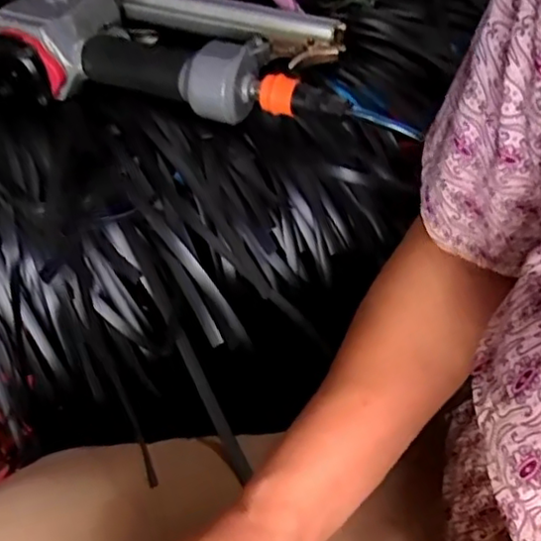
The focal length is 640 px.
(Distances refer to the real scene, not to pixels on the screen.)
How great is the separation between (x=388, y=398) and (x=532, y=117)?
164 mm

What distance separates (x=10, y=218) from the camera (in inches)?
18.10

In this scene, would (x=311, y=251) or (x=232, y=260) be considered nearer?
(x=232, y=260)

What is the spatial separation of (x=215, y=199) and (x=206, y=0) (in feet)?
0.61

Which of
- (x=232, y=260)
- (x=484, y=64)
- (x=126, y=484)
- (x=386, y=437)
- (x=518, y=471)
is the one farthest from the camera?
(x=232, y=260)

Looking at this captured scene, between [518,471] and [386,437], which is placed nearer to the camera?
[518,471]

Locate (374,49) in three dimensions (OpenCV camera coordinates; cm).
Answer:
(8.8, -18.6, 54.9)

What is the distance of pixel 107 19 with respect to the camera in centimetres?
55.0

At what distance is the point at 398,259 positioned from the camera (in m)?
0.38

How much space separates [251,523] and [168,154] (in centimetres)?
28.2

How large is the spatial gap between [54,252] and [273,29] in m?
0.24

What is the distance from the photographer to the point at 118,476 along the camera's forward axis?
1.255ft

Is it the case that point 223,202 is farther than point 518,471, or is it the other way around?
point 223,202

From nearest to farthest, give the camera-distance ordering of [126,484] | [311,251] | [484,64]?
1. [484,64]
2. [126,484]
3. [311,251]

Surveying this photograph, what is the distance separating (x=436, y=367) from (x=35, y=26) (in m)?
0.38

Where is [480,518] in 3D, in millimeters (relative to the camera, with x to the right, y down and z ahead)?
(112, 132, 327)

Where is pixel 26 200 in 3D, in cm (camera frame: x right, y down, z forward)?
(-16.1, -4.5, 44.4)

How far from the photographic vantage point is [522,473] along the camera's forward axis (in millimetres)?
227

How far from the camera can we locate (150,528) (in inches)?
14.33

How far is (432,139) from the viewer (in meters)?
0.34

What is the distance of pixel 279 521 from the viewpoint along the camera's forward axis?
0.31 meters

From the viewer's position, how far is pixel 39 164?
471 mm

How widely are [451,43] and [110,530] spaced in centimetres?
43.5
